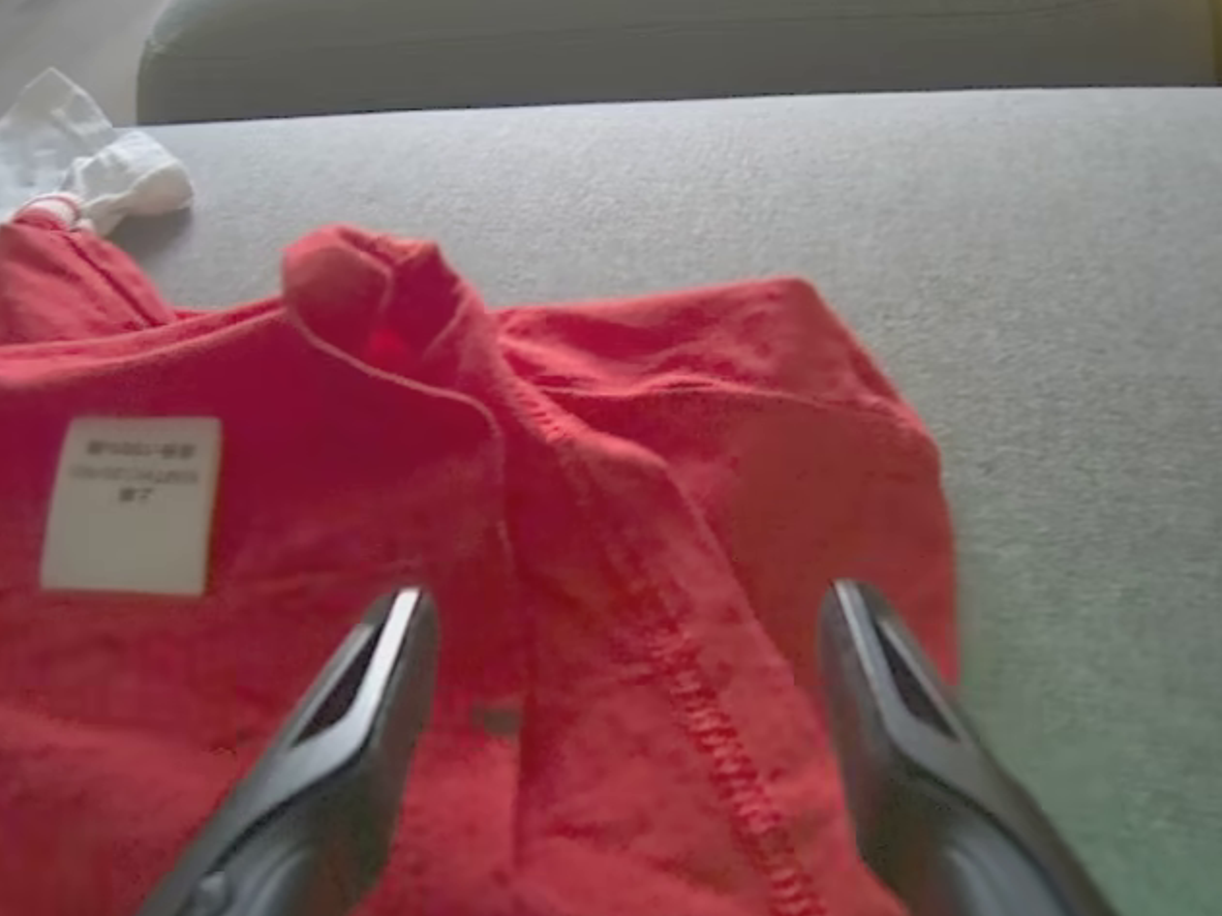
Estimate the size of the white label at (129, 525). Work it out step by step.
Real size ~ 3.0 cm
Opposite edges: (125, 591), (137, 419)
Size in pixels = sqrt((137 - 125)**2 + (591 - 419)**2) = 172 px
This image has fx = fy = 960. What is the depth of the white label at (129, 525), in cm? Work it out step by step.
Distance = focal length * real size / size in pixels = 960 * 3.0 / 172 = 16.7 cm
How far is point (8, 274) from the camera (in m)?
0.214
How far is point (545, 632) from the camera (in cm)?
14.7
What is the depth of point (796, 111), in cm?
28.6
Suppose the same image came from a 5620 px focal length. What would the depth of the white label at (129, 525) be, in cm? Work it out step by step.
Distance = focal length * real size / size in pixels = 5620 * 3.0 / 172 = 98.0 cm
